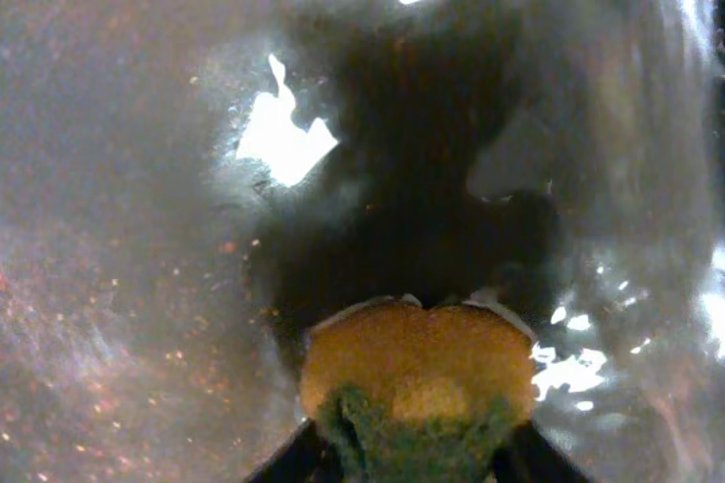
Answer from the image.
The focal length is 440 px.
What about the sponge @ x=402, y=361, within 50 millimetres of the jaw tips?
Yes
